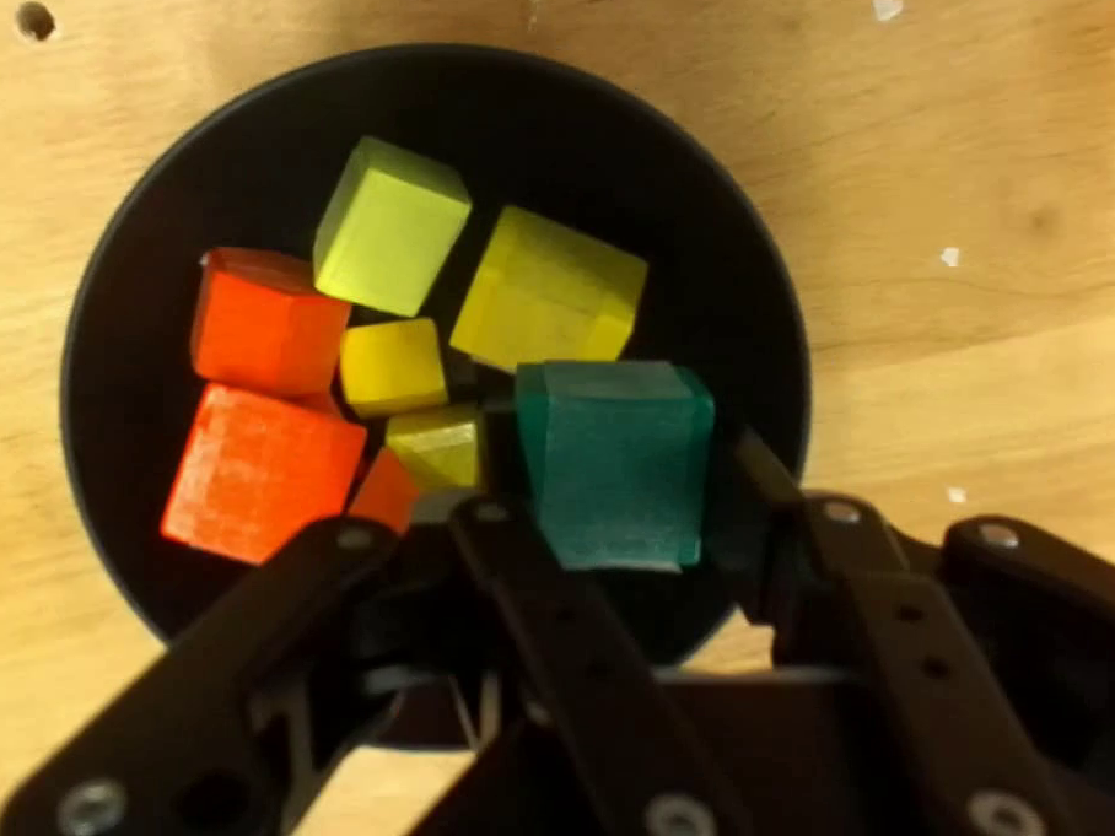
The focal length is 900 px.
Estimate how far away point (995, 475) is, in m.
0.284
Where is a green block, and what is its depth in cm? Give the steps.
Position in the image: (613, 416)
Opposite edges: (615, 362), (615, 566)
Size in the image = 566 - 362 = 204 px
Actual size: about 3.8 cm
Depth = focal length * actual size / size in the image = 900 * 3.8 / 204 = 16.8 cm
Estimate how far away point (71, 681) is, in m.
0.298
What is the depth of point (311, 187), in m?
0.241
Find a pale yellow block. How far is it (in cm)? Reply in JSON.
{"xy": [434, 435], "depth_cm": 24.1}
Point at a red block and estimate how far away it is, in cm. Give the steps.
Position in the image: (269, 463)
Opposite edges: (185, 456), (343, 506)
Size in the image = sqrt((343 - 185)^2 + (506 - 456)^2) = 166 px
Actual size: about 3.9 cm
Depth = focal length * actual size / size in the image = 900 * 3.9 / 166 = 21.1 cm
